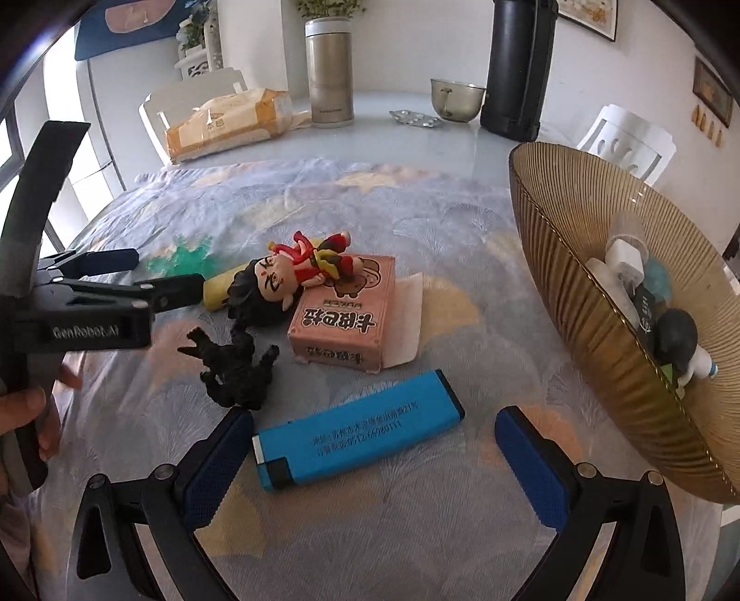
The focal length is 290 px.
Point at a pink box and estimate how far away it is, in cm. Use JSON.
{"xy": [337, 326], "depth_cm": 11.8}
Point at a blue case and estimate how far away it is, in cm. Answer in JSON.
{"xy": [353, 435], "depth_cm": 9.9}
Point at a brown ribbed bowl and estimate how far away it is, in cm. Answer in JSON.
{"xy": [566, 193], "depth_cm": 16.7}
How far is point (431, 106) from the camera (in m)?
0.517
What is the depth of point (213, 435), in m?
0.084
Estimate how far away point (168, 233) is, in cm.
20.2
